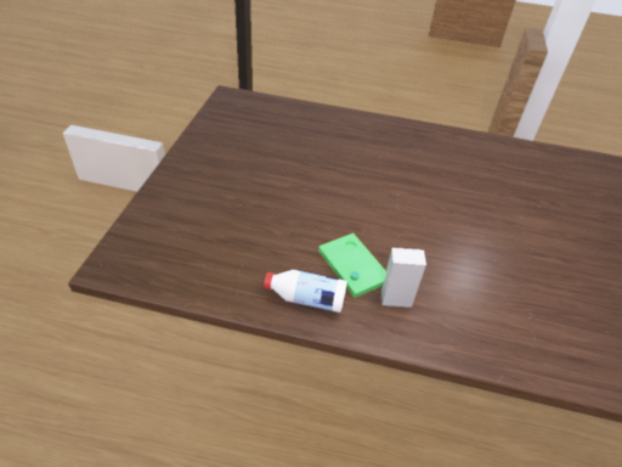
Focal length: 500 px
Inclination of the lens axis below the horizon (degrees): 45
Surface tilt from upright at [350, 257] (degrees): 90
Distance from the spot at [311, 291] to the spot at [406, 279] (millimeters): 173
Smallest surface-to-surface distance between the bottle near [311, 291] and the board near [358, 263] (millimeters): 16
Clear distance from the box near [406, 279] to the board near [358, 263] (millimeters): 10
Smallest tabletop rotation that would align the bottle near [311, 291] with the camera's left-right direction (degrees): 13
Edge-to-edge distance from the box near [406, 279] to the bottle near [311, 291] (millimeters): 72
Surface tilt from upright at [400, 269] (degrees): 1
